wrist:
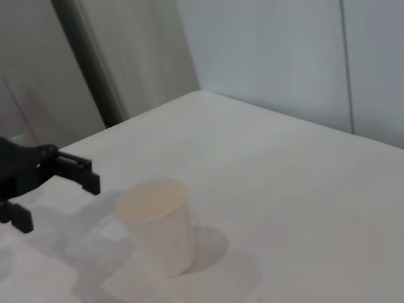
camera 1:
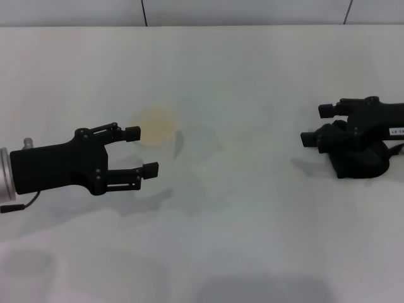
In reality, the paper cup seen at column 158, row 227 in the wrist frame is 6 centimeters wide.
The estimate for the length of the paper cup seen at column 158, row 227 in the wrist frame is 10 centimeters.
